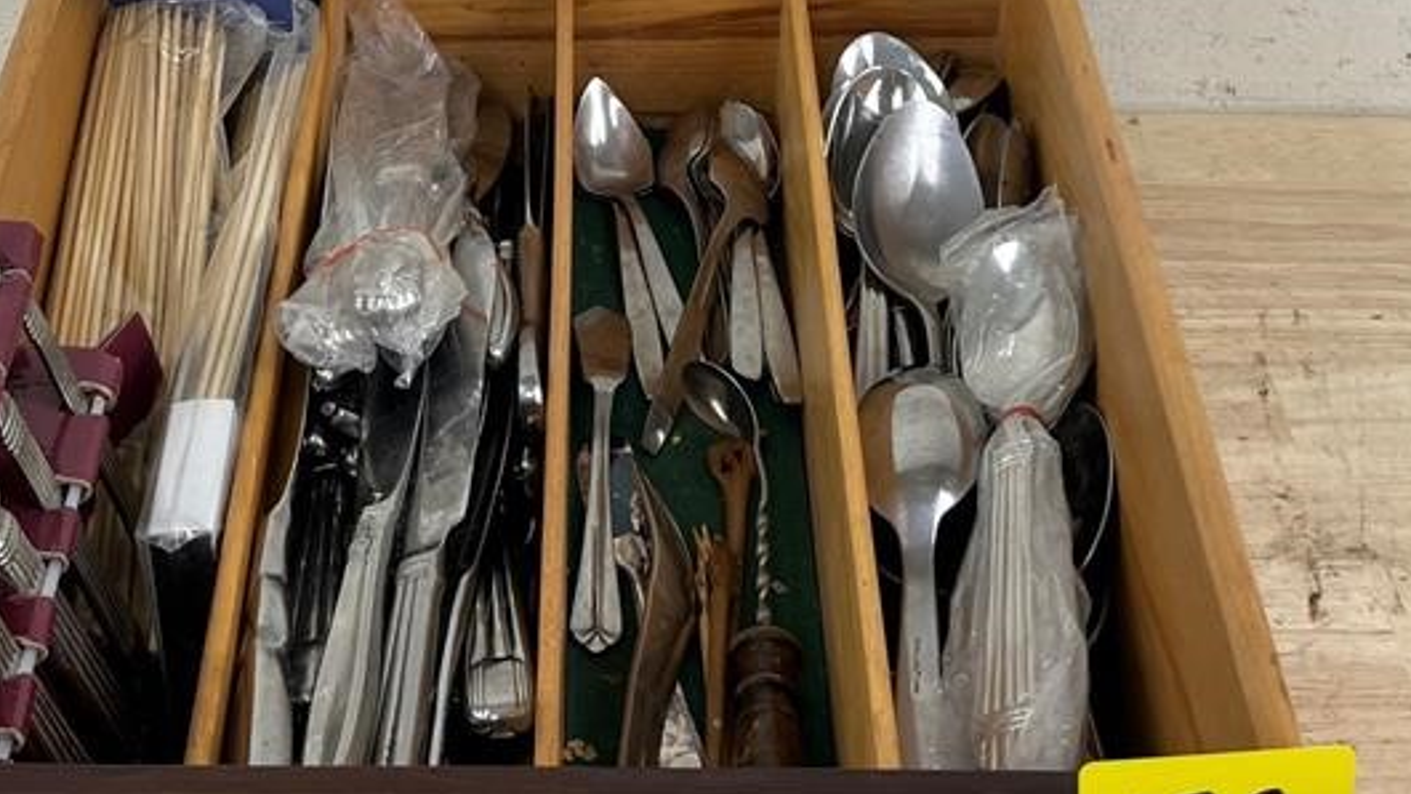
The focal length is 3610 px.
Now find how far the bamboo skewers package at x=224, y=310 is from the large serving spoon at x=917, y=512.

9.3 in

